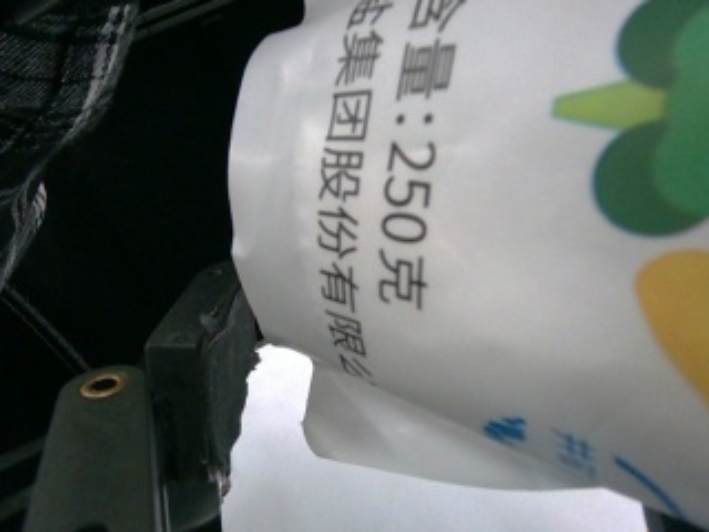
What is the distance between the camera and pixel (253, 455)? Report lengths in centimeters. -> 29.1 cm.
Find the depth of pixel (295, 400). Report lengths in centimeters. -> 32.5 cm.
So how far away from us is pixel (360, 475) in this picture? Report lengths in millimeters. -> 251 mm.
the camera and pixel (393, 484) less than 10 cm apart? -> No.
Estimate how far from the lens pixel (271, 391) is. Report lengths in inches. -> 13.5 in.
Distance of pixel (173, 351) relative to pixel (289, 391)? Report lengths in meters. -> 0.271 m.
